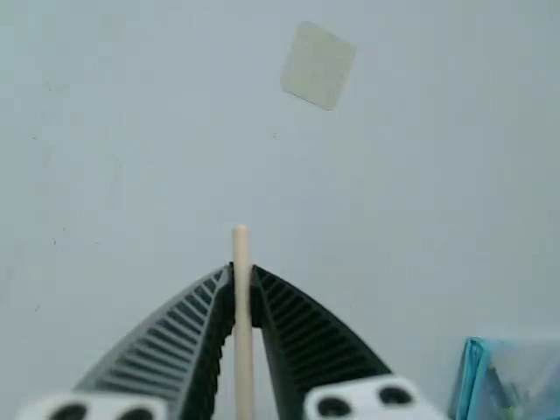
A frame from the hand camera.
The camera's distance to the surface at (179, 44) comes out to 25.6 centimeters.
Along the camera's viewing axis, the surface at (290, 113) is 29.9 centimeters out.
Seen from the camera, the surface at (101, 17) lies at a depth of 23.5 centimeters.
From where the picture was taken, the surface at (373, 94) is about 31.7 centimeters away.
